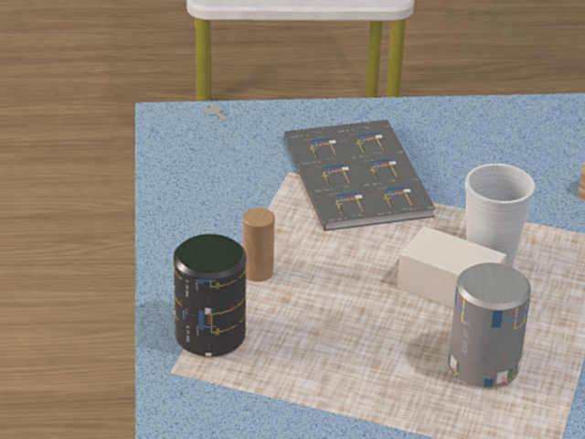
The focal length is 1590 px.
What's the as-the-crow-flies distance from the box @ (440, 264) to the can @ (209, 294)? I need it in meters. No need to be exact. ~0.3 meters
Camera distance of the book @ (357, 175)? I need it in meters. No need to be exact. ~1.9 meters
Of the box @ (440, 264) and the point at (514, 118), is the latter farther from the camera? Yes
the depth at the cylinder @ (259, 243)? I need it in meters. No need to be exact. ~1.7 meters
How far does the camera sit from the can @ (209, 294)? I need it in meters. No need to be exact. ~1.6 meters
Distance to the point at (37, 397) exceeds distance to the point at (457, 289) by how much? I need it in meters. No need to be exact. ~1.2 meters
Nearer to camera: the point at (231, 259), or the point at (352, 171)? The point at (231, 259)
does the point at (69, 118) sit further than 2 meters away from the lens Yes
